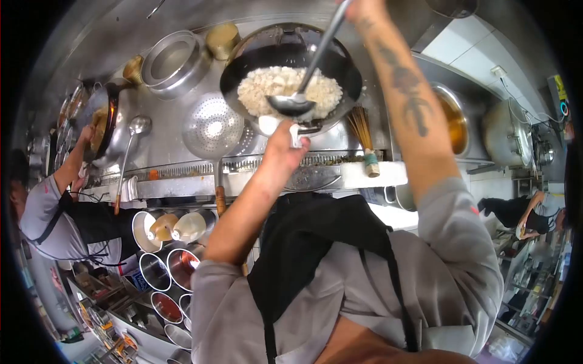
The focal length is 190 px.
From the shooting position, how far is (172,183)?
65.3cm

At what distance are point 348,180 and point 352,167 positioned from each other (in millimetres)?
50

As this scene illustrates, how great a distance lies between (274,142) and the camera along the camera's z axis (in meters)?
0.341

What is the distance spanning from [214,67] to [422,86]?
2.868ft

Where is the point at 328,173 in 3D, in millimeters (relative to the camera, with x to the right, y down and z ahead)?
(126, -41, 656)

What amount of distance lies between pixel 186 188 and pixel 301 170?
0.458m

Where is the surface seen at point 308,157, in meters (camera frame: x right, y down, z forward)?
(0.061, -0.111, 0.740)

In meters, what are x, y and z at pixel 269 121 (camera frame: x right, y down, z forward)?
(-0.050, -0.138, 0.381)

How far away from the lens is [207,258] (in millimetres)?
319

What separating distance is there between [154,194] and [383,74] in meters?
0.889

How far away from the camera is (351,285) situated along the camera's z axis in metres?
0.181

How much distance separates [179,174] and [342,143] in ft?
2.381

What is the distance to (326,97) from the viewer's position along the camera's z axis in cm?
52.5

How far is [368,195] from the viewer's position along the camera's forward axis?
1287 mm

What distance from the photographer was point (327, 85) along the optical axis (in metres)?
0.546

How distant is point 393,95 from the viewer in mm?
232

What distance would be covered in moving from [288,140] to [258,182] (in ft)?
0.323

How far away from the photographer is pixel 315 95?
53.9 cm
